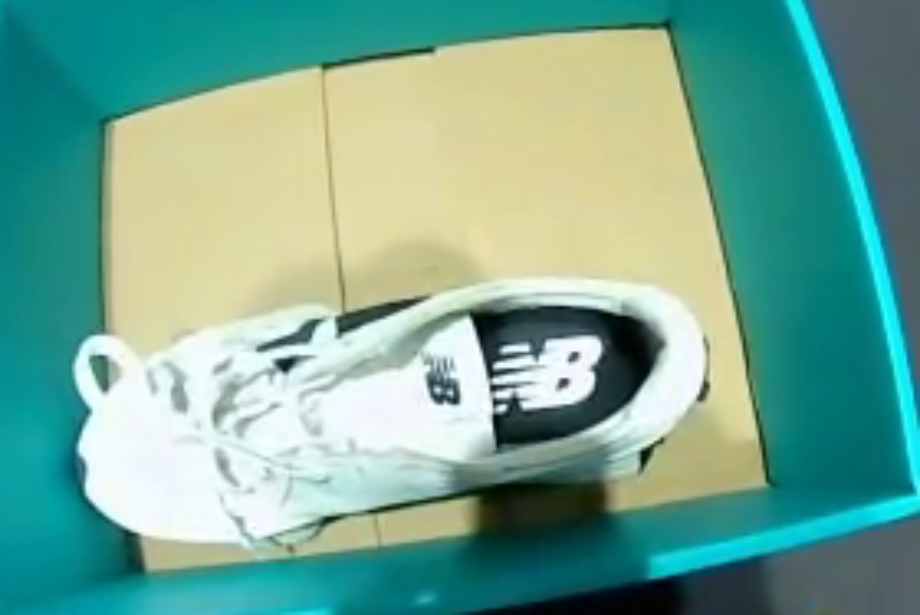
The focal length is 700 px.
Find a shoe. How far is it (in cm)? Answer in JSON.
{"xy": [264, 429], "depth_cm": 26.2}
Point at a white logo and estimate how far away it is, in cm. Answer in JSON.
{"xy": [556, 373], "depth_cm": 31.0}
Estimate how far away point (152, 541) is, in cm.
32.3
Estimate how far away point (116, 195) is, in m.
0.336
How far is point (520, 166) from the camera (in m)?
0.370
